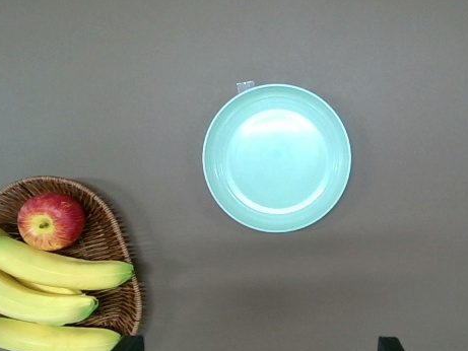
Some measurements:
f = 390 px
the on-screen vertical direction for getting the red apple to the plate at (276, 146) is up
From the camera's view, relative to the red apple, the plate at (276, 146) is on the right.
